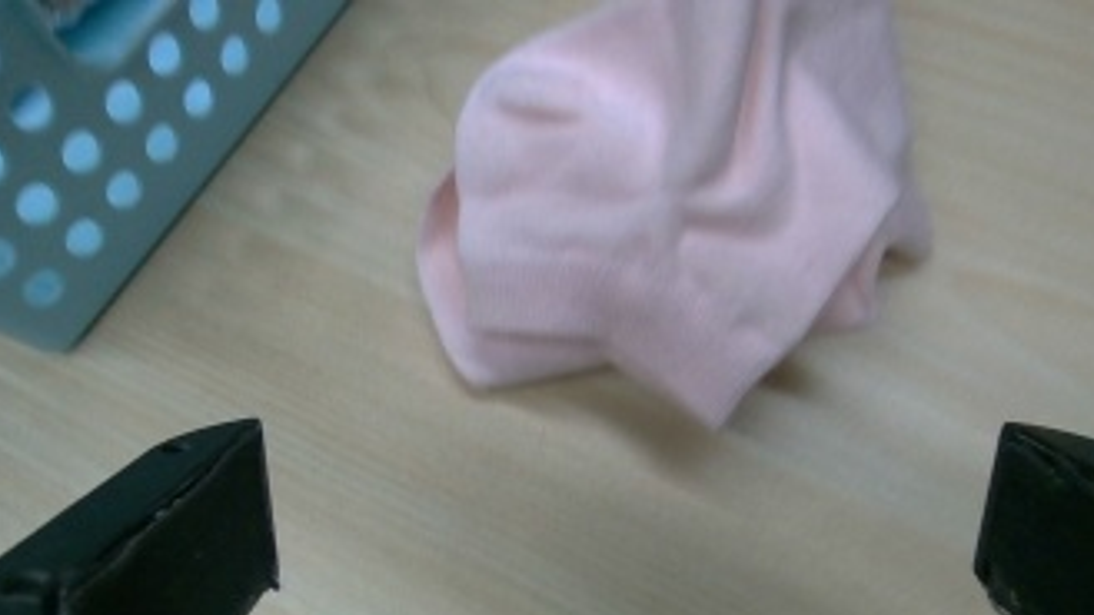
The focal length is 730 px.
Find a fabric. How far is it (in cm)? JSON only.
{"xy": [673, 207], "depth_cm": 14.6}
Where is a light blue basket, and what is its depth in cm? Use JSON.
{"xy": [51, 124], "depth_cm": 15.0}
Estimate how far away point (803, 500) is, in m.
0.167
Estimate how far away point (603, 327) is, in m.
0.156
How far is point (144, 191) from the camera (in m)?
0.180
